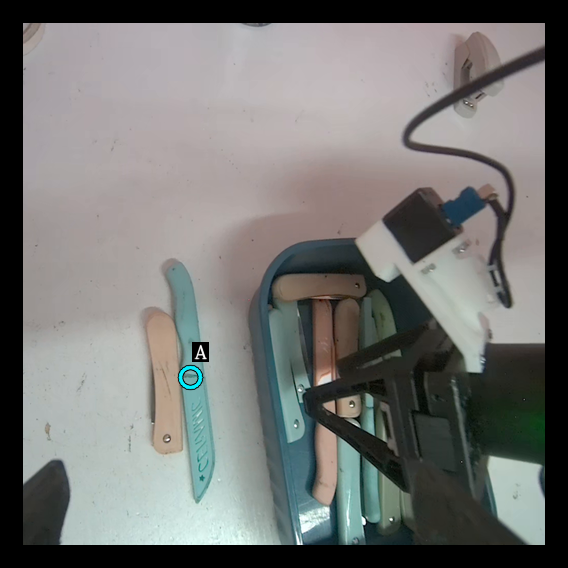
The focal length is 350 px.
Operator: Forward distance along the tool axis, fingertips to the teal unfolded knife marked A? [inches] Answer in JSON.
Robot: {"estimate_in": 6}
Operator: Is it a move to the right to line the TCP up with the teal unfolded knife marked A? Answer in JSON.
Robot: {"estimate": false}
